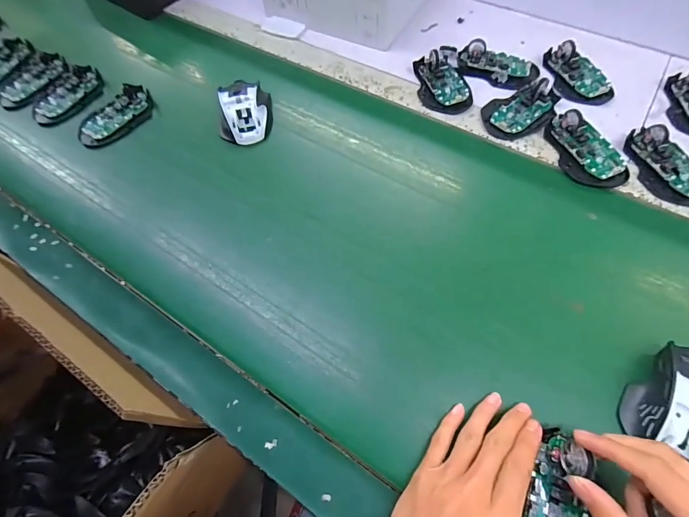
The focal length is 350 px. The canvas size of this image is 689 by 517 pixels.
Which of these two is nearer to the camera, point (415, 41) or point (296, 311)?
point (296, 311)

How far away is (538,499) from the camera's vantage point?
27.0 centimetres

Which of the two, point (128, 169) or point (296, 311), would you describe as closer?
point (296, 311)

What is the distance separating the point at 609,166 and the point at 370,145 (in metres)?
0.29

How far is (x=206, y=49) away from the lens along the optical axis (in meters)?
0.56

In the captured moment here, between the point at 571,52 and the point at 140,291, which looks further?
the point at 571,52

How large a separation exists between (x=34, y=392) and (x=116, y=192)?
1.259 feet

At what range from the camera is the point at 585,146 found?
0.43 metres

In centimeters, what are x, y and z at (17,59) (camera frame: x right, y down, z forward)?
(-54.1, -33.0, 57.0)

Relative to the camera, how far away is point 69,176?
0.46 m

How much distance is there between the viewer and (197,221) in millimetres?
413

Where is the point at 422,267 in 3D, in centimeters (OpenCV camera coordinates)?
(8.9, 1.0, 39.5)

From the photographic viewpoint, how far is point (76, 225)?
1.405ft

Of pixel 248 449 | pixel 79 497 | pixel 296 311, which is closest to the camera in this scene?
pixel 248 449

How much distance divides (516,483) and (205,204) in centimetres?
41.0

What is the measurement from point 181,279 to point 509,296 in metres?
0.36

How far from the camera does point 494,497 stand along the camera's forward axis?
9.73 inches

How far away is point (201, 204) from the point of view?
421mm

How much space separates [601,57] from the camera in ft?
1.69

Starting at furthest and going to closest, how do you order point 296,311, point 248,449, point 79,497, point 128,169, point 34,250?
point 79,497 → point 128,169 → point 34,250 → point 296,311 → point 248,449

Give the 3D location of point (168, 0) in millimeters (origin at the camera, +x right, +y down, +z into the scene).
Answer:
(-327, -479, 641)

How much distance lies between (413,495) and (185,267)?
0.32 metres

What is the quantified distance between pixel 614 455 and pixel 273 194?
394mm
